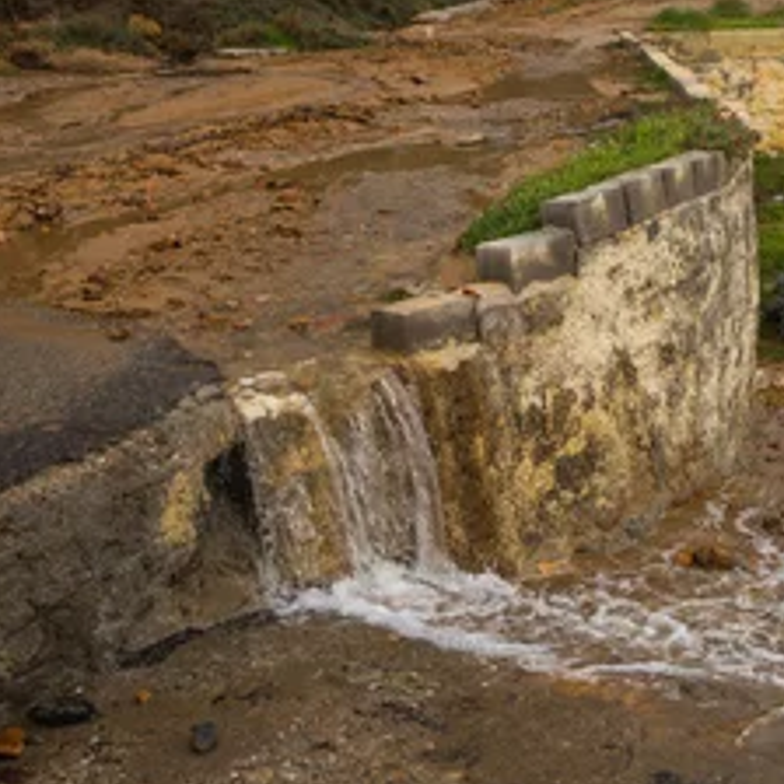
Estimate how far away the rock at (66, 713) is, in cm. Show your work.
Edges: (25, 717), (96, 705)
Real span ≈ 20.2 cm
Span in pixels = √((96 - 25)² + (717 - 705)²) = 72 px
Focal length ≈ 1400 px
Distance = focal length × real span / span in pixels = 1400 × 20.2 / 72 = 392.8 cm
